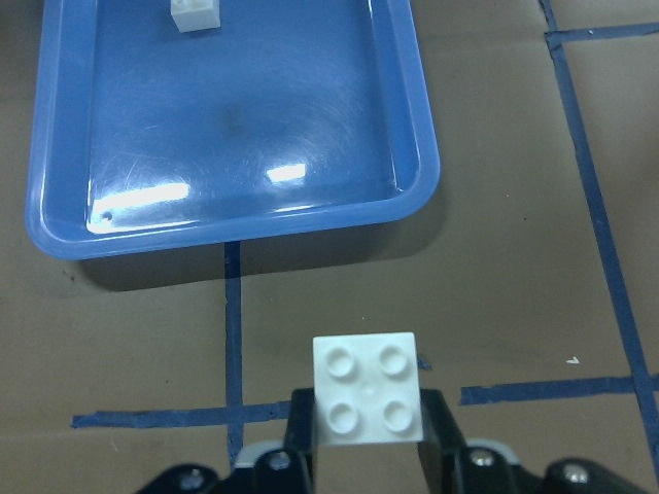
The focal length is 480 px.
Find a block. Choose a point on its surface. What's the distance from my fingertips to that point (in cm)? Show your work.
Where the fingertips would meet: pixel (367, 422), depth ≈ 16.0 cm
Block: pixel (365, 373), depth ≈ 14.3 cm
Ahead = object depth − fingertip depth = 14.3 − 16.0 = -1.7 cm
Right of the fingertips ≈ -0.2 cm
Down from the fingertips ≈ -2.1 cm
Distance = √(ahead² + right² + down²) = √((-1.7)² + (-0.2)² + (-2.1)²) = 2.7 cm
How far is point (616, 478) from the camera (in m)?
0.104
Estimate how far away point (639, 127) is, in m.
0.319
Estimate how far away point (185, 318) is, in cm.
30.4
